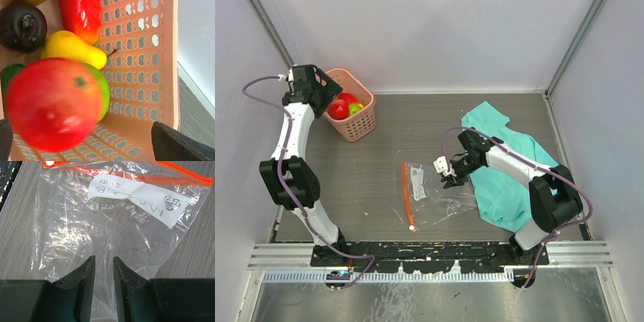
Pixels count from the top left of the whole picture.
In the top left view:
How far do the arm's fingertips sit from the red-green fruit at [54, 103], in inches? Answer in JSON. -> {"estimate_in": 2.1}
